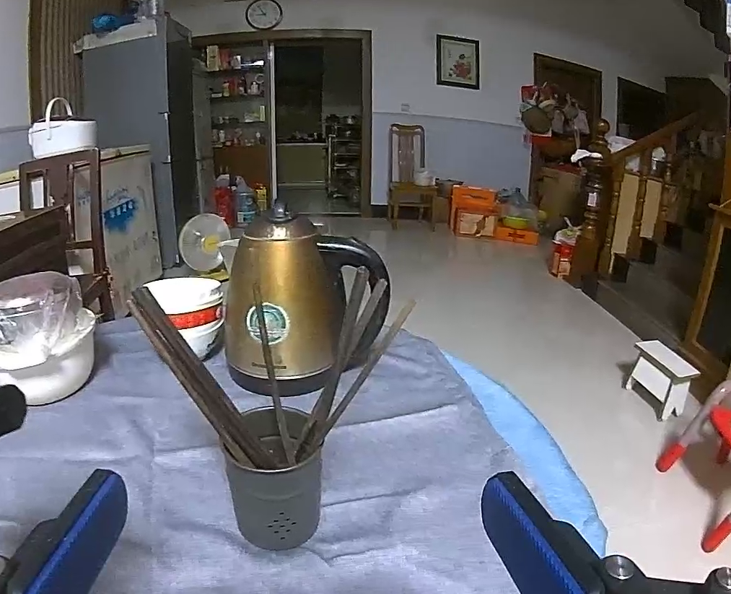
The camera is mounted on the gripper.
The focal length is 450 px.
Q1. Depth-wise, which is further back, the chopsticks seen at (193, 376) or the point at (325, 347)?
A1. The point at (325, 347).

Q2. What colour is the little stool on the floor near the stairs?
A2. The little stool is white.

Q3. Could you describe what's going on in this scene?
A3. A cloth-covered table in a home holds a kettle, a holder with chopsticks, some stacked bowls and a white pot. Behind it is a tiled room with a fridge, a chair, a staircase and a doorway that seems to lead to a kitchen. The two jaws of a gripper reach in from the bottom of the view.

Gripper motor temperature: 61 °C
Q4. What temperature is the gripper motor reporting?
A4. 61 °C

